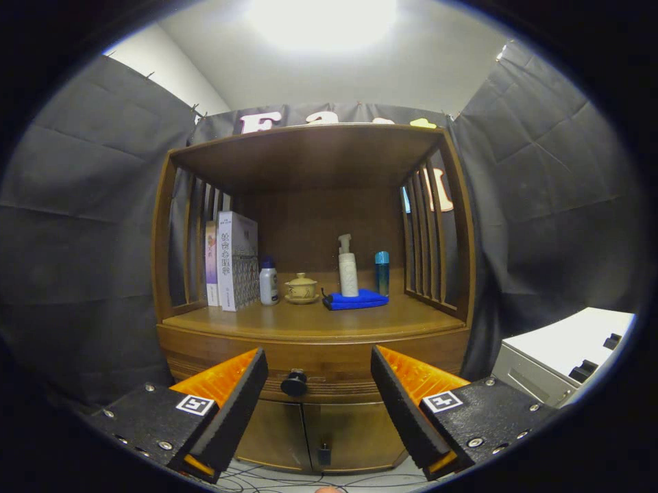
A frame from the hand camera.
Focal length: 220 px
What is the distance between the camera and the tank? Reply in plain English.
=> I'd need a view that shows the tank, and this one doesn't.
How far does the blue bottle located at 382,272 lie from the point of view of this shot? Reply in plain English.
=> In camera coordinates, the blue bottle located at 382,272 has a depth of 55 cm.
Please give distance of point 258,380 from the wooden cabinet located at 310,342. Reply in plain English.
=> Between point 258,380 and the wooden cabinet located at 310,342, the distance is 19 cm.
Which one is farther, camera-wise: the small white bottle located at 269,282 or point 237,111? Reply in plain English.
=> Comparing how far the small white bottle located at 269,282 and point 237,111 are from the camera, the farther is point 237,111.
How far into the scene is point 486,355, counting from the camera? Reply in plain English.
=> The range from the camera to point 486,355 is 81 cm.
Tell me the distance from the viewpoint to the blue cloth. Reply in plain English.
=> The range from the camera to the blue cloth is 47 cm.
